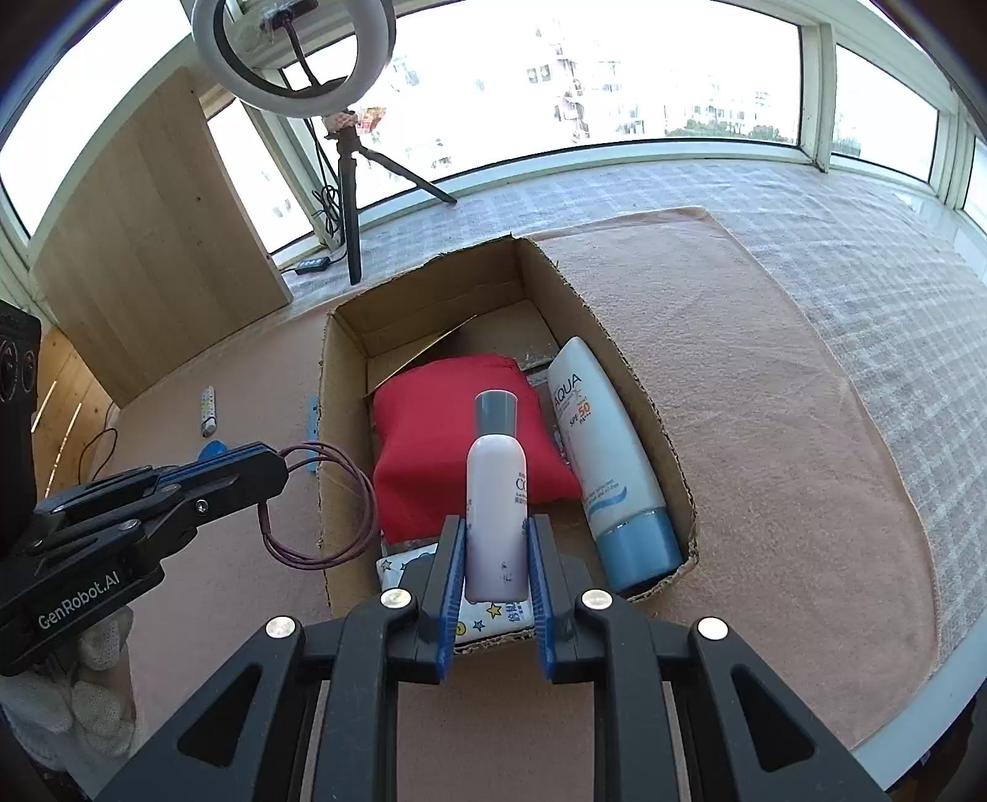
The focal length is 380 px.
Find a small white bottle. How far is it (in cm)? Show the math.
Location: (495, 463)
Opposite edges: (467, 496), (526, 496)
Size in pixels = 526 − 467 = 59 px
Physical size ≈ 1.9 cm
Distance from the camera = focal length × physical size / size in pixels = 380 × 1.9 / 59 = 12.2 cm
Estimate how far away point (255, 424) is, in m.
0.33
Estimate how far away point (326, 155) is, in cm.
40.8
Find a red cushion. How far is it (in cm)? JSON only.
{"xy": [423, 410], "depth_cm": 21.4}
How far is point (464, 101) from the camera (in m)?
0.40
